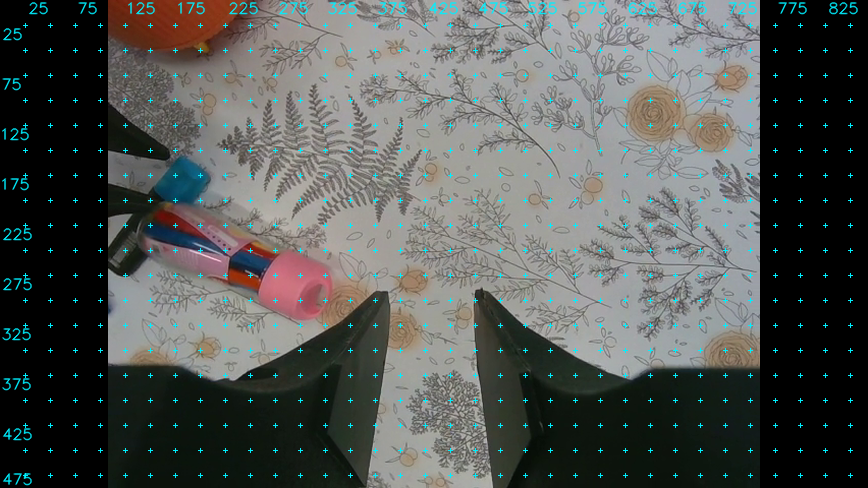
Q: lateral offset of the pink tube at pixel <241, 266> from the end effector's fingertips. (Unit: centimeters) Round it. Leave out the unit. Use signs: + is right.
-13
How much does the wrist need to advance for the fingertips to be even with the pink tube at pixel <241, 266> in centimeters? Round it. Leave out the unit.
8
